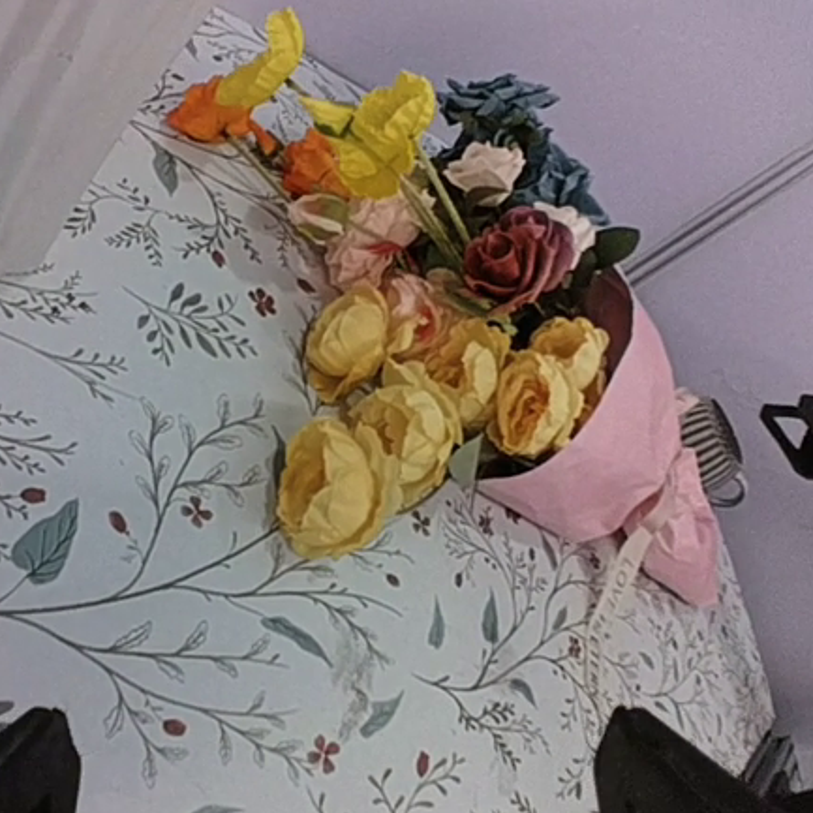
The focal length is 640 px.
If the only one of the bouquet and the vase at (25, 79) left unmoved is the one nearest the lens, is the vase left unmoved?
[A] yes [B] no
[A]
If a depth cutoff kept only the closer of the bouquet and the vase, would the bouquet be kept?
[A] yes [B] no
[B]
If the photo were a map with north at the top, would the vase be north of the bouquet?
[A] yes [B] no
[A]
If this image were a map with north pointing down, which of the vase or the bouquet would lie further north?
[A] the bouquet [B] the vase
[A]
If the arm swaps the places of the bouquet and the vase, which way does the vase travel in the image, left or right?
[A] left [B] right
[B]
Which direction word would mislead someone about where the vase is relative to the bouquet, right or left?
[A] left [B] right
[B]
